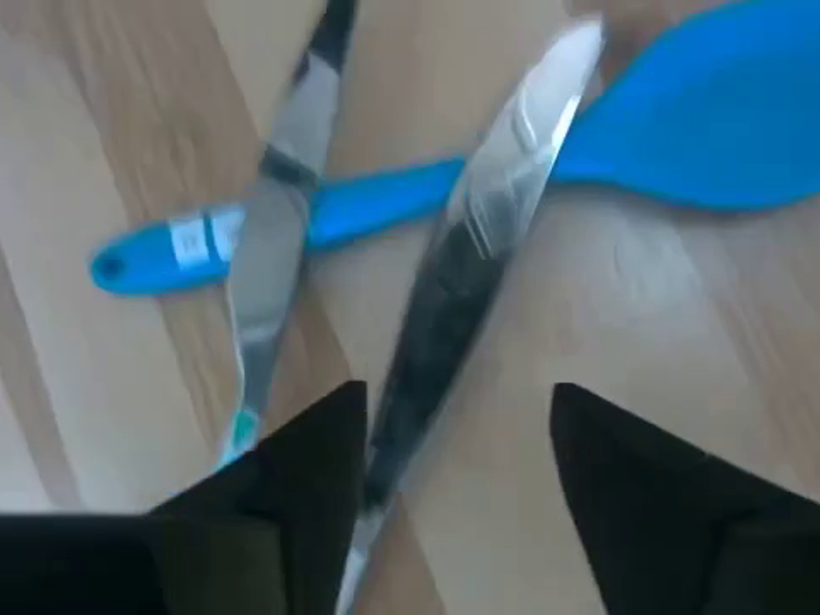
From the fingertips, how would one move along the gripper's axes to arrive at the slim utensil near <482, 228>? right 0.6 cm; up 2.8 cm; forward 2.9 cm
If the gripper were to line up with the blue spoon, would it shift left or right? right
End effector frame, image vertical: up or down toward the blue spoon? up
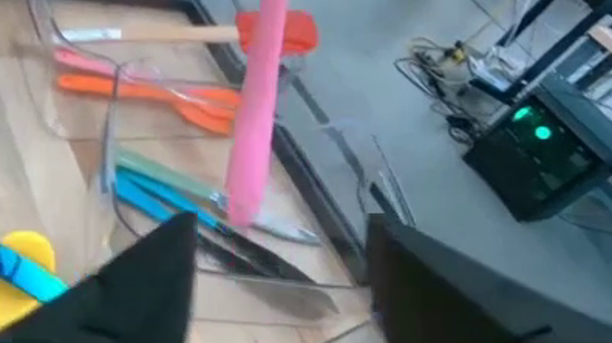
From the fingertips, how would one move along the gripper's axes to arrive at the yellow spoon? left 15.6 cm; down 14.8 cm; forward 16.7 cm
